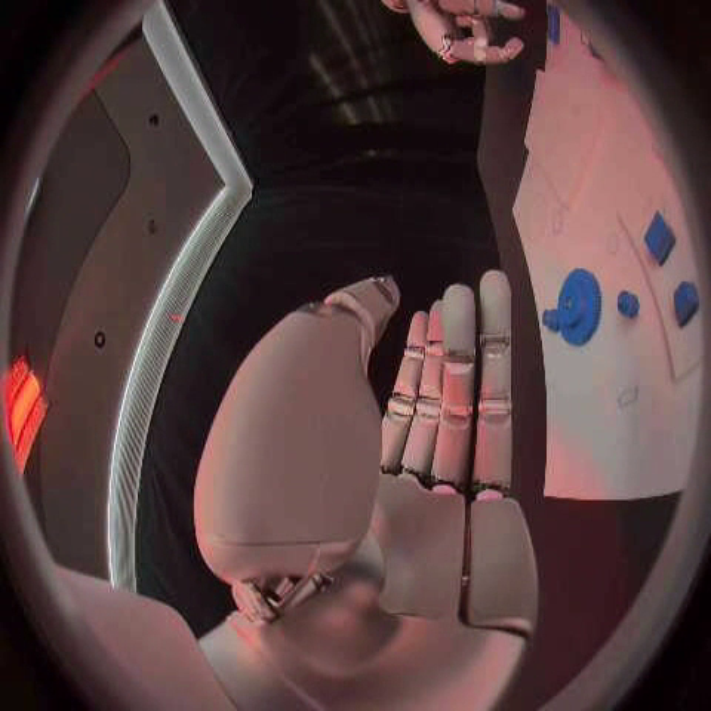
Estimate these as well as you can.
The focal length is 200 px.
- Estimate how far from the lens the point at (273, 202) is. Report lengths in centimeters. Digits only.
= 125.1
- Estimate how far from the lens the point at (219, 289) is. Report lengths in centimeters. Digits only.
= 112.6
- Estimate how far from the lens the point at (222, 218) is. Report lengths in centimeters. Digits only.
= 129.0
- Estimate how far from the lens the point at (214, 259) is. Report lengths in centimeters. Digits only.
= 124.9
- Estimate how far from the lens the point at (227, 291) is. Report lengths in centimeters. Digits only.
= 110.2
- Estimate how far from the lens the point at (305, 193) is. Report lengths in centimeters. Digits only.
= 118.5
